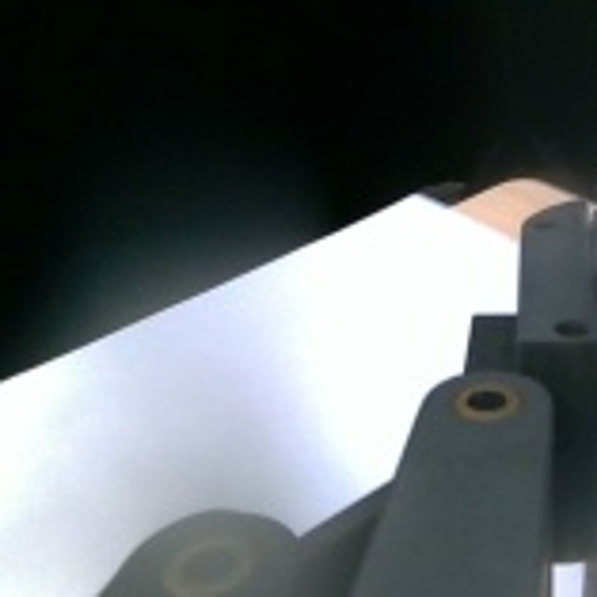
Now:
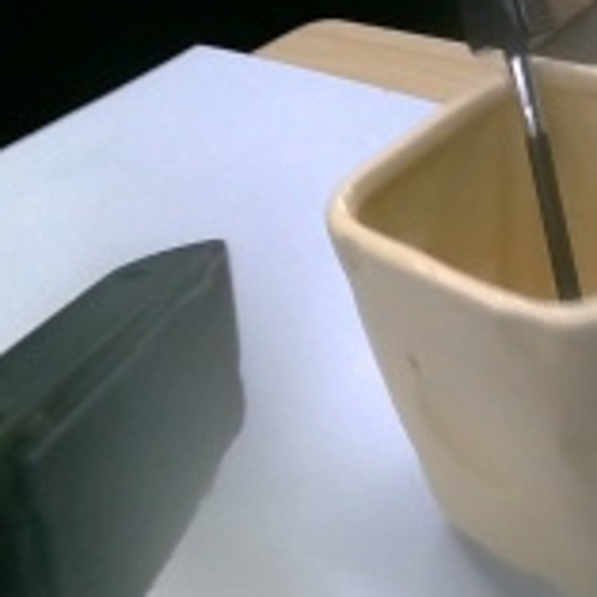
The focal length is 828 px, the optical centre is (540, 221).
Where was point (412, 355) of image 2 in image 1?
out of view
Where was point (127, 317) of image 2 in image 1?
on the gripper
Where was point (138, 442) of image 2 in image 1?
on the gripper
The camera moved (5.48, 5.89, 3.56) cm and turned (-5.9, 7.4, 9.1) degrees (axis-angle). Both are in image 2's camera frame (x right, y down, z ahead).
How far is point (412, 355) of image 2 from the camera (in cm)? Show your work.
Match in image 1: out of view, so can't triangulate
Depth ≈ 17.5 cm
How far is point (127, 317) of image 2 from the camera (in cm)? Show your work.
Match in image 1: it moves with the camera, so can't triangulate
Depth ≈ 7.2 cm
